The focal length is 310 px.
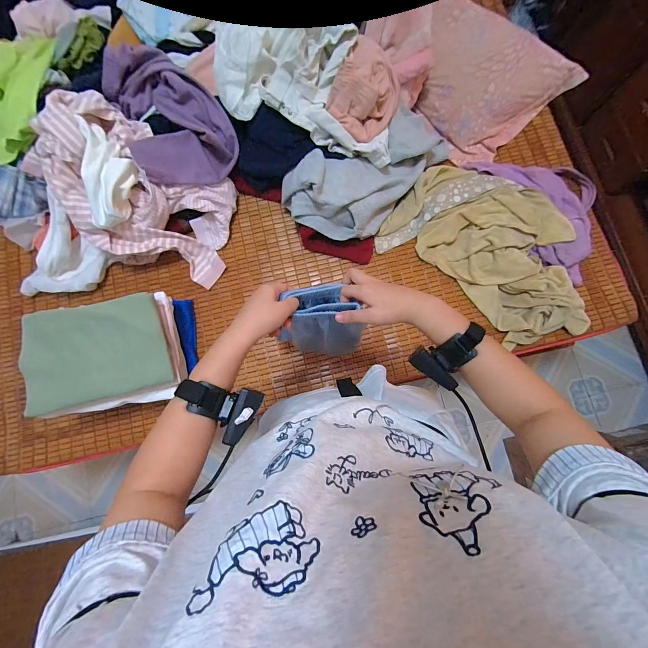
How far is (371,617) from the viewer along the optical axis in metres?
0.152

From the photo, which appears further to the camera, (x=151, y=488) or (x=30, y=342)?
(x=30, y=342)

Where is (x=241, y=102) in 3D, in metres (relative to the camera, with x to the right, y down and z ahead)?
(-0.214, -0.572, 0.794)

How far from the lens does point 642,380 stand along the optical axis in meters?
1.320

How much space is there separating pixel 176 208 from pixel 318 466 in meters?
0.823

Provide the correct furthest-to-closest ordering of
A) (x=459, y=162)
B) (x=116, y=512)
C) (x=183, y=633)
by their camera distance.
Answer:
(x=459, y=162)
(x=116, y=512)
(x=183, y=633)

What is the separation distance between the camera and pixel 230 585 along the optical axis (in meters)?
0.165

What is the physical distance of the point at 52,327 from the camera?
0.640 m

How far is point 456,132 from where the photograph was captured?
0.912 m

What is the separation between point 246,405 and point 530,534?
29.5 centimetres

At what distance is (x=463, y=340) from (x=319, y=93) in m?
0.726

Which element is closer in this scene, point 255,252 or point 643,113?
point 255,252

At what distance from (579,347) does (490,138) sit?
0.986 meters

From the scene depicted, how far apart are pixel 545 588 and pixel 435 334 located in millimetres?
280

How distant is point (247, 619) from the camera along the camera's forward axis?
156mm

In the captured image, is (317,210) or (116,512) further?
(317,210)

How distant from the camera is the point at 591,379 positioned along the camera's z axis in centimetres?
132.3

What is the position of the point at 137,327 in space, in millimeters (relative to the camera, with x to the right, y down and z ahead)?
(-398, 8, 657)

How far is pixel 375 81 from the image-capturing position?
76.1cm

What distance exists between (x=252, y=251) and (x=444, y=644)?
0.875 m

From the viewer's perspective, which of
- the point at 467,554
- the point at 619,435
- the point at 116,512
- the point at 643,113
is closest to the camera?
the point at 467,554

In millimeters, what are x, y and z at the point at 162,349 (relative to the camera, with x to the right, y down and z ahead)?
(-361, 56, 685)

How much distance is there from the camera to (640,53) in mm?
1076
